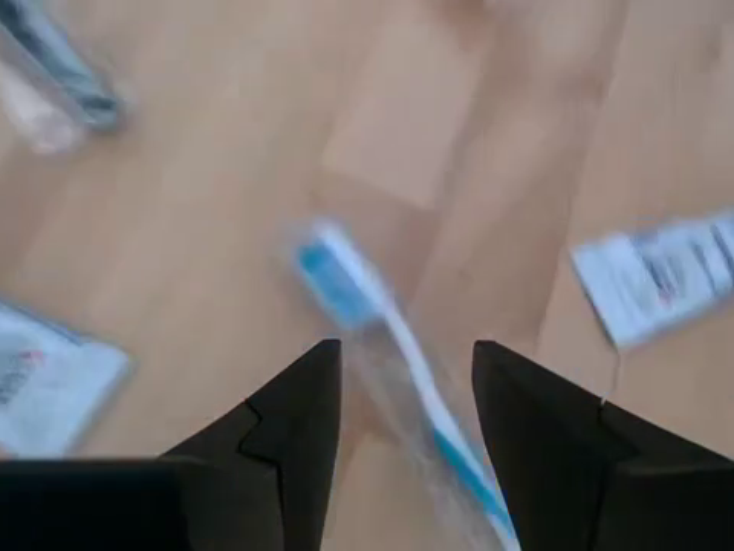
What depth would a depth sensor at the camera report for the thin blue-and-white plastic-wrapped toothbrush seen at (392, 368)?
About 158 mm
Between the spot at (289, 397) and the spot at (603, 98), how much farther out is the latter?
About 125 mm
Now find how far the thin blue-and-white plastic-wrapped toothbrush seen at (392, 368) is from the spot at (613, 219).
About 103 mm
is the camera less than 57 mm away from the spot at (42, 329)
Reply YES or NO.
NO
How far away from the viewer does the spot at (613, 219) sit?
About 186 mm
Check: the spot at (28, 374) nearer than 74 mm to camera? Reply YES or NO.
NO
